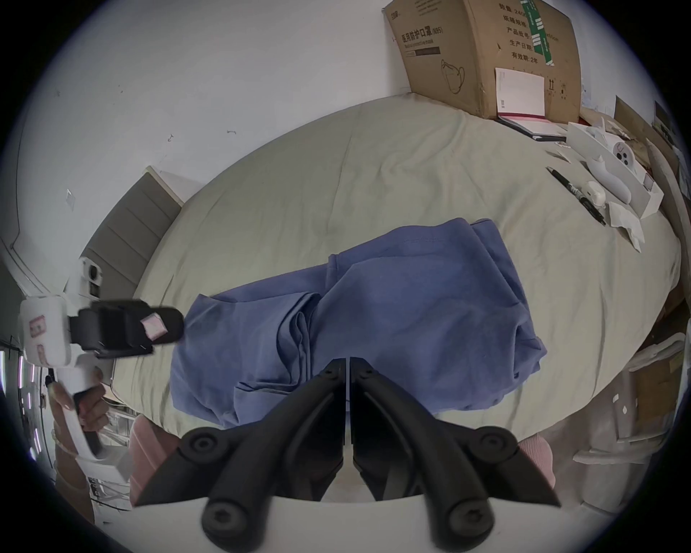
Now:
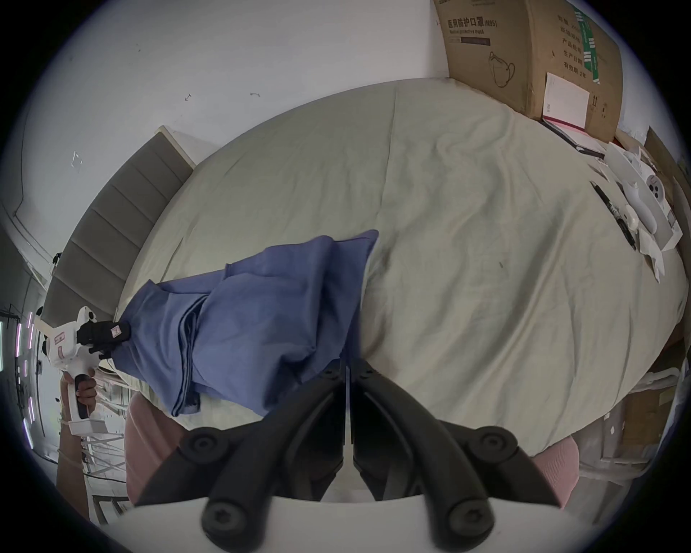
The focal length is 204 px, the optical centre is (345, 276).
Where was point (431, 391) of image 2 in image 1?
hidden
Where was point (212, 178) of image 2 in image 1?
[197, 216]
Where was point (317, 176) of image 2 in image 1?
[279, 212]
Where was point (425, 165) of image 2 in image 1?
[368, 189]
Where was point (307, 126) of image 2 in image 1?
[276, 161]
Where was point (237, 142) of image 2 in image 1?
[219, 180]
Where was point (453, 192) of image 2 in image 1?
[390, 210]
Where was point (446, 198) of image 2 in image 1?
[382, 218]
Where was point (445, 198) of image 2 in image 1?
[381, 218]
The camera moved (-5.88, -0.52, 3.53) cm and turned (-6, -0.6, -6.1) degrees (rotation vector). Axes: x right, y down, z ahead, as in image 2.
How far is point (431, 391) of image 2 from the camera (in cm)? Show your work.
In image 1: hidden, so can't triangulate
Depth by eye ≈ 13.1 cm
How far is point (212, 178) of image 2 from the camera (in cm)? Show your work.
In image 1: (197, 216)
Lens distortion: too large to triangulate
Depth by eye ≈ 56.0 cm
